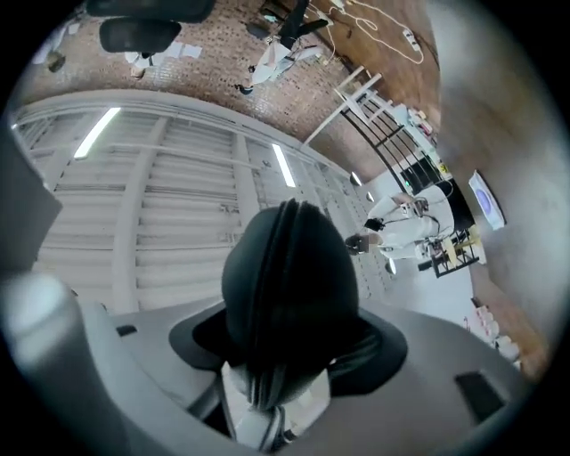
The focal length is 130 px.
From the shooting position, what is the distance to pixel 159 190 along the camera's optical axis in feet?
4.955

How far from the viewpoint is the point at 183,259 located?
142.7cm

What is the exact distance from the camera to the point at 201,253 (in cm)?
159.7

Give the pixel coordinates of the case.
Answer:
(287, 285)

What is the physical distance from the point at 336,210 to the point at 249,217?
2.679 metres

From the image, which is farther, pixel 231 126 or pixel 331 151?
pixel 331 151

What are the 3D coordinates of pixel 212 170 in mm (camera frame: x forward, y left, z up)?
(2218, 1317, 1031)

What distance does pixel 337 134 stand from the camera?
3618 millimetres

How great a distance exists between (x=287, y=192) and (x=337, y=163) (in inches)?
123.01

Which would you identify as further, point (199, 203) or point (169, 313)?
point (199, 203)

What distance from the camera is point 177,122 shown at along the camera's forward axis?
80.39 inches

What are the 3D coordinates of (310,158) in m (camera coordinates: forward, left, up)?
(4.130, -0.886, 2.225)

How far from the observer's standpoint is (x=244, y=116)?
8.535 ft

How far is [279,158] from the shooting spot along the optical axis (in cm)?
252.1

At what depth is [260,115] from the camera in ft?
8.945

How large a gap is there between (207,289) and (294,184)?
2151 mm

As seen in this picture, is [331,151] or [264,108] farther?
[331,151]

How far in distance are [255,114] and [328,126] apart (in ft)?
6.950
